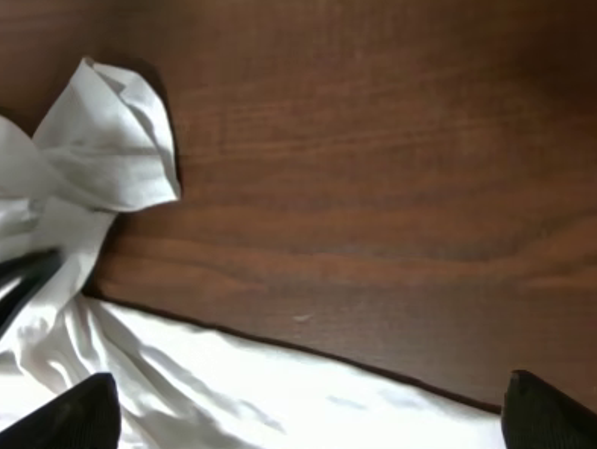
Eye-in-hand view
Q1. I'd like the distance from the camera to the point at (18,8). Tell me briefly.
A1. It's 37.5 cm away.

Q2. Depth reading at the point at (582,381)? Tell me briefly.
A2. I'd estimate 23.5 cm.

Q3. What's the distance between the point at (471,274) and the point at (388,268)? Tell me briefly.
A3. Approximately 4.4 cm.

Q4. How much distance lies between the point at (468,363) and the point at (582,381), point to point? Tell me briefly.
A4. approx 5.4 cm

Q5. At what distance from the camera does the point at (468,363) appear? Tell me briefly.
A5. Looks like 25.3 cm.

